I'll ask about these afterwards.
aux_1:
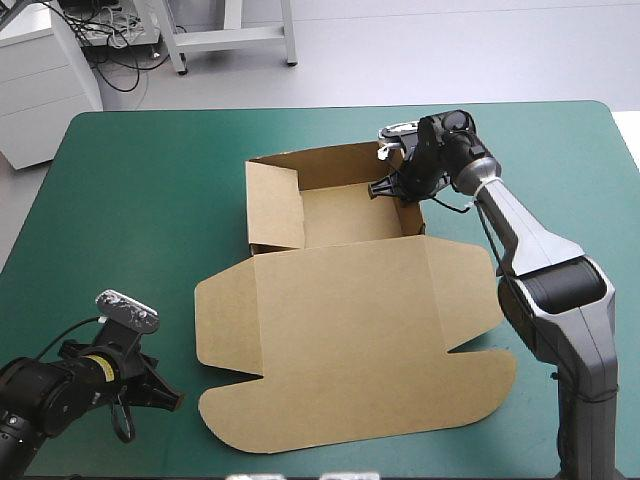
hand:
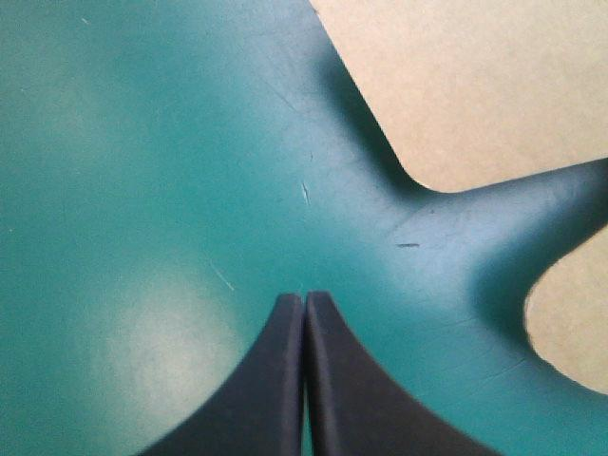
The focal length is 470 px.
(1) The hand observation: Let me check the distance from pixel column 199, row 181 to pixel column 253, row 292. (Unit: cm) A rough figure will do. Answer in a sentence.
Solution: My estimate is 6 centimetres.
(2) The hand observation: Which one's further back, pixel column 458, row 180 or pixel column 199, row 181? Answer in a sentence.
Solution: The farther one is pixel column 199, row 181.
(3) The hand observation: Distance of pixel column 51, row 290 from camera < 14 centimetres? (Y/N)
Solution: N
